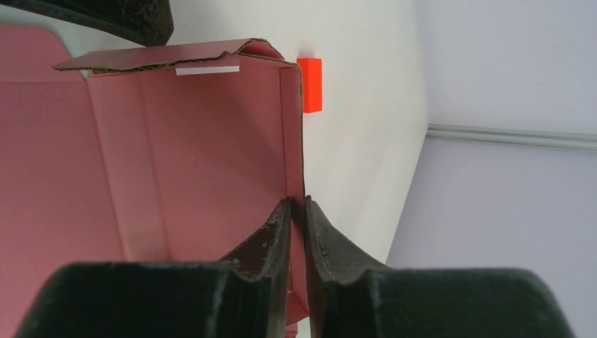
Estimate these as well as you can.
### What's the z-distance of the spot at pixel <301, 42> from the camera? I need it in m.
~0.286 m.

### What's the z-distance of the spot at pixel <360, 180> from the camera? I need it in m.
~0.451 m.

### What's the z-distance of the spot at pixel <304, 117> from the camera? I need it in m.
~0.307 m.

